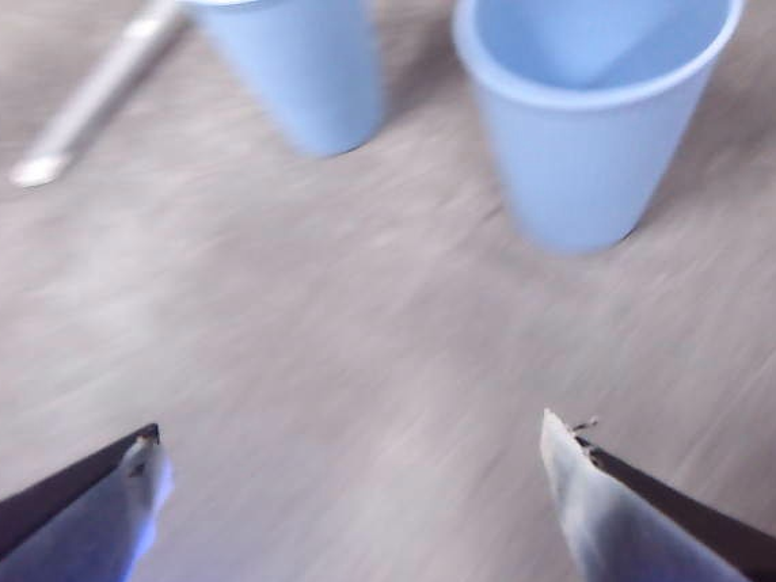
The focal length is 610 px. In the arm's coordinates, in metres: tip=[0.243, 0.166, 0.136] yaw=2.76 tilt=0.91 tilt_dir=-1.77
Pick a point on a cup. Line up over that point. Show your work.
Cup: pixel (593, 110)
Going straight down, the gripper lands at: (429, 544)
Gap right in the image: about 0.067 m
Gap up in the image: about 0.101 m
Image right, in the arm's axes = (cos(yaw), sin(yaw)) = (cos(2.76), sin(2.76)) = (-0.928, 0.372)
Image up, in the arm's axes = (-sin(yaw), cos(yaw)) = (-0.372, -0.928)
Move = gap right * image right + gap up * image up = 0.067 * (-0.928, 0.372) + 0.101 * (-0.372, -0.928) = (-0.100, -0.069) m
Target = tip + move = (0.243, 0.166) + (-0.100, -0.069) = (0.143, 0.097) m
Distance to move = sqrt((-0.100)^2 + (-0.069)^2) = 0.121 m
Lined up before the move (within 0.02 m)? 0.121 >= 0.02, so no
